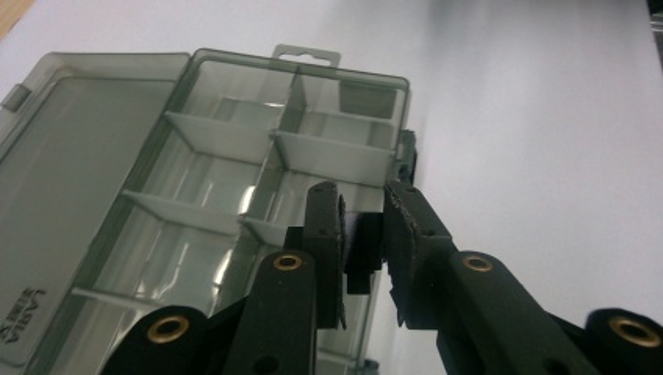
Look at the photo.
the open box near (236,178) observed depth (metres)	0.21
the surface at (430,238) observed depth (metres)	0.07
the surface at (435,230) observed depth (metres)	0.08
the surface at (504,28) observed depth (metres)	0.26
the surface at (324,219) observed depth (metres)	0.08
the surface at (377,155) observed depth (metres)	0.17
